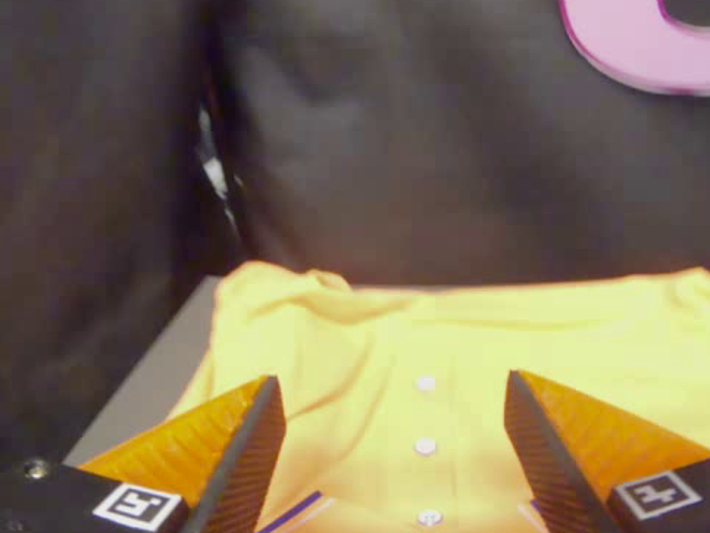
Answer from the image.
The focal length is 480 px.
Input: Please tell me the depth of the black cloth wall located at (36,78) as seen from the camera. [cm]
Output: 26.8 cm
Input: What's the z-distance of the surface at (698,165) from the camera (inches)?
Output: 16.6 in
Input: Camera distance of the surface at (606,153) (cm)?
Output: 44.7 cm
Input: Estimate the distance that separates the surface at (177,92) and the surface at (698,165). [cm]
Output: 54.8 cm
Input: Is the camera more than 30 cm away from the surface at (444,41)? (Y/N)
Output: Y
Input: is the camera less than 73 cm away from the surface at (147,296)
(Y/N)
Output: Y
